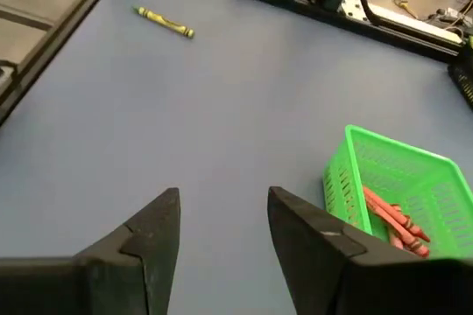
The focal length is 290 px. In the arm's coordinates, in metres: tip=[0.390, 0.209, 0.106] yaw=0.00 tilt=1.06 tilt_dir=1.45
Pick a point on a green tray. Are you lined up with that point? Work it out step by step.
Green tray: at (414, 178)
Where the gripper would land, going straight down: (177, 285)
Error right in the picture ≈ 0.221 m
Error up in the picture ≈ 0.102 m
Picture right, in the arm's axes = (cos(yaw), sin(yaw)) = (cos(0.00), sin(0.00)) = (1.000, 0.000)
Picture up, in the arm's axes = (-sin(yaw), cos(yaw)) = (0.000, 1.000)
Move = error right × picture right + error up × picture up = 0.221 × (1.000, 0.000) + 0.102 × (0.000, 1.000) = (0.221, 0.102) m
New position = tip + move = (0.390, 0.209) + (0.221, 0.102) = (0.611, 0.311) m
Length of the move = √(0.221² + 0.102²) = 0.243 m
Lined up (within 0.02 m)? 0.243 ≥ 0.02, so no
